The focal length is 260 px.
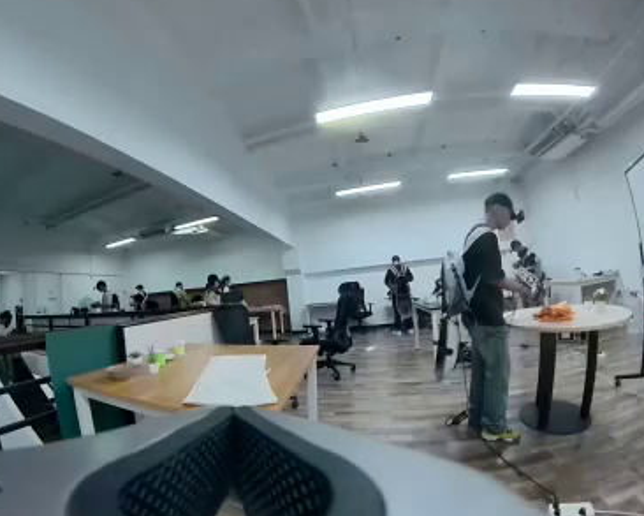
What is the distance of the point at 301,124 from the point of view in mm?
3695

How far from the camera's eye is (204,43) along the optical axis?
81.74 inches

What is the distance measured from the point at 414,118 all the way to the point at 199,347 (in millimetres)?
4337

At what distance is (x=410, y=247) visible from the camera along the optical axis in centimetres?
585.0

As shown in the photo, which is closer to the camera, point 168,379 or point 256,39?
point 168,379

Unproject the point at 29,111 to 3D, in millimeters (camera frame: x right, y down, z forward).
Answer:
(-1391, -814, 718)

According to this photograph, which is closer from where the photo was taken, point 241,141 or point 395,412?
point 395,412

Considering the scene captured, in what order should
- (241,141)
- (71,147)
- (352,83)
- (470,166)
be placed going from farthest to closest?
1. (470,166)
2. (241,141)
3. (352,83)
4. (71,147)

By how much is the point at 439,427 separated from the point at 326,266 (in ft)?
14.335

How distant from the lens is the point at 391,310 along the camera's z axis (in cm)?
585.6

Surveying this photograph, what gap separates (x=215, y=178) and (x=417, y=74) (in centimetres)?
288.2

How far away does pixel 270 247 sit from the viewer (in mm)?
5892

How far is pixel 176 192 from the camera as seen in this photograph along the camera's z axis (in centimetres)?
220.6

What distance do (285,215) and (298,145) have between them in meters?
1.839

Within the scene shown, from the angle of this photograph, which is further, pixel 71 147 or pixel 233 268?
pixel 233 268

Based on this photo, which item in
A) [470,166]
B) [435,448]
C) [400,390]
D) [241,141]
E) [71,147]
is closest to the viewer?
[71,147]

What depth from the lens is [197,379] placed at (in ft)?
3.114

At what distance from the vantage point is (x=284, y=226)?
5.532 m

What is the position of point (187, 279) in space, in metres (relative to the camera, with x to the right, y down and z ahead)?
(-3.183, 0.489, 5.731)

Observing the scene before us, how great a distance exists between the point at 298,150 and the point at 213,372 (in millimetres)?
4134

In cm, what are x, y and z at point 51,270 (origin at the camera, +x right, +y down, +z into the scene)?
(-611.3, 18.1, 403.6)

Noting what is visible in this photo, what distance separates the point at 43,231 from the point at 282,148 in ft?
19.141

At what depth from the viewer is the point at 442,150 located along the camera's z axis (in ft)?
16.844
